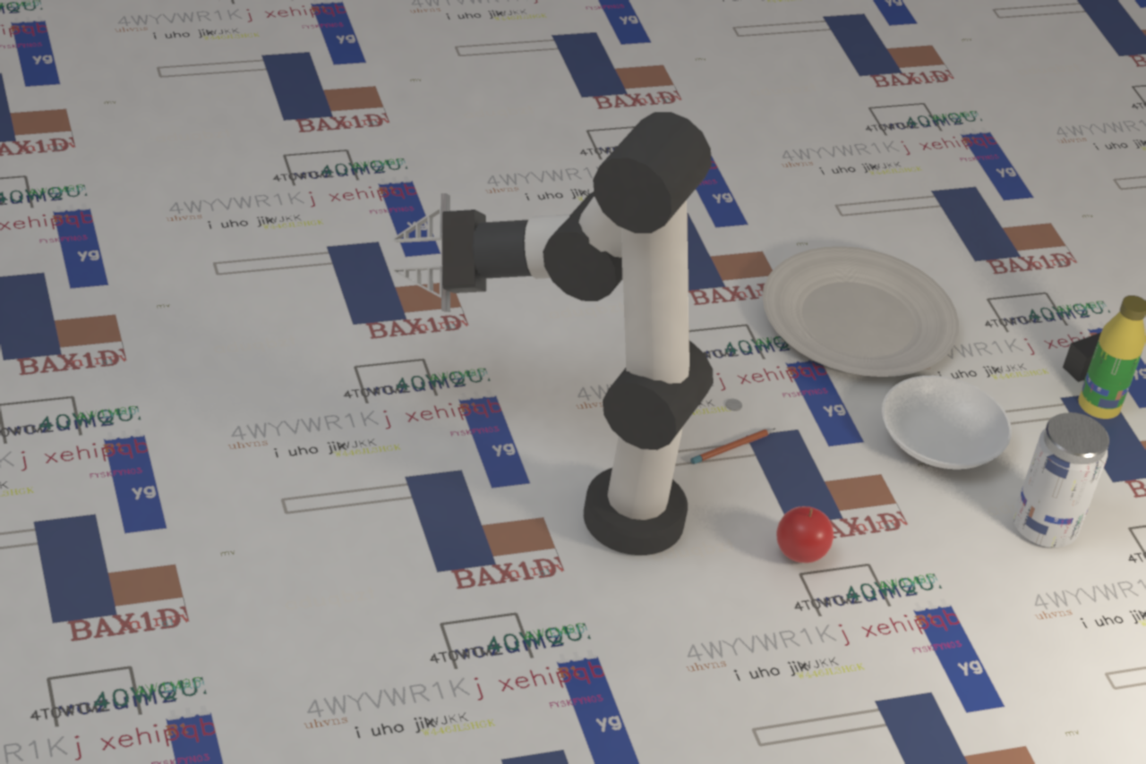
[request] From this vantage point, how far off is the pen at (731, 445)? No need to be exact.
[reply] 9 ft
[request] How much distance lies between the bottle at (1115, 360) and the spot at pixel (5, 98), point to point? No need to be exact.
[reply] 5 ft
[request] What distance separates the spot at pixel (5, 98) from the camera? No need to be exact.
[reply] 10 ft
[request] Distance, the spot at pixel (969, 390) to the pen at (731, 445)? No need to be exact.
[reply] 1 ft
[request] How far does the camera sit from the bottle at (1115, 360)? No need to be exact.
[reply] 9 ft
